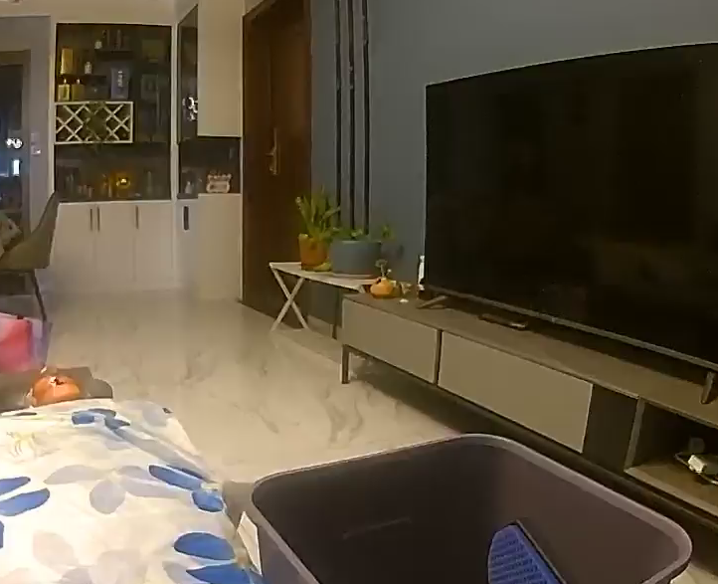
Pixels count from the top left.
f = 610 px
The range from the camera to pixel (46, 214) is 358.1 centimetres.
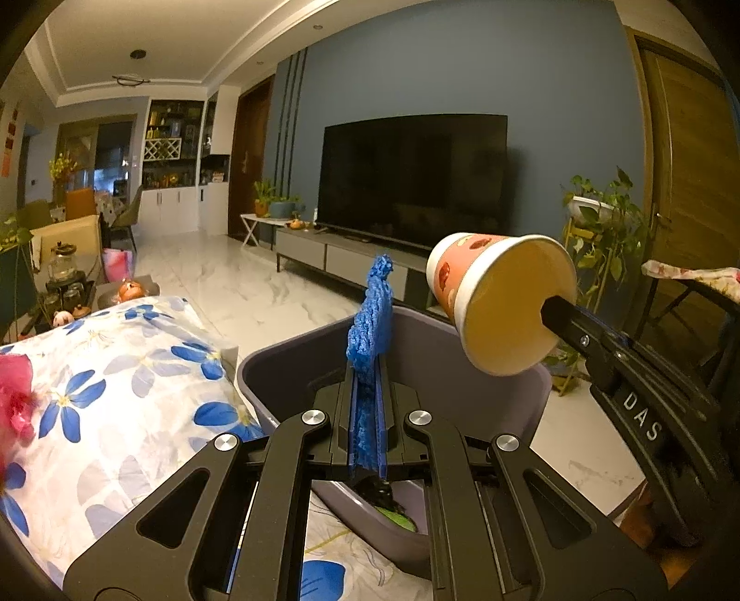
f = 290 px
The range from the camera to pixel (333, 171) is 197.8 centimetres.
